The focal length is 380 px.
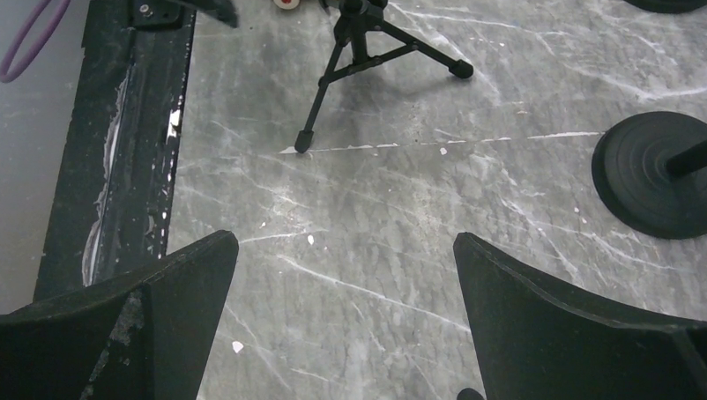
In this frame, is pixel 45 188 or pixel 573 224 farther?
pixel 45 188

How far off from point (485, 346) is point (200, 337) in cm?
8.8

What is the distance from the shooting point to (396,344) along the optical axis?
30.5 centimetres

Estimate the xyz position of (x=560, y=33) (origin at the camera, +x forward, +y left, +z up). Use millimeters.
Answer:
(367, -202, 162)

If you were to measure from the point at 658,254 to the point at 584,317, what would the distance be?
0.31 meters

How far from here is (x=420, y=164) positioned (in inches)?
13.59

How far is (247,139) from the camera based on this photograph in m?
0.37

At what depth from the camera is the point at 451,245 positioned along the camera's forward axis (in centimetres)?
32.2

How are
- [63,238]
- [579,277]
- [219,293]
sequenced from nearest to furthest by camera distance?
[219,293], [579,277], [63,238]

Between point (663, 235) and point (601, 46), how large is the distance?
185 mm

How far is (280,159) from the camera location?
362mm

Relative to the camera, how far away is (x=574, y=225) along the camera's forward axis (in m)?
0.32

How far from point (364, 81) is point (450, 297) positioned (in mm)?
217

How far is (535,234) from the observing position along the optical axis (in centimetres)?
31.7

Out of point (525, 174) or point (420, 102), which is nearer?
point (525, 174)

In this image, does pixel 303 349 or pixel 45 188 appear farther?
pixel 45 188

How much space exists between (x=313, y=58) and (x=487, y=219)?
0.765 feet

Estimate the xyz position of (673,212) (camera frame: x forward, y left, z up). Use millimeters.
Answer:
(296, -252, -10)

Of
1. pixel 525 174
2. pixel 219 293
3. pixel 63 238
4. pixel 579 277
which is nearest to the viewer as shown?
pixel 219 293

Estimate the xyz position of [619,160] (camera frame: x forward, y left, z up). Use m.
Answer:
(0.312, -0.221, 0.033)

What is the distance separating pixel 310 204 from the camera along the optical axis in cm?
34.5

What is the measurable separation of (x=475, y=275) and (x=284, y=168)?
26.0 cm

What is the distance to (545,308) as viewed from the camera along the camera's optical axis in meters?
0.08
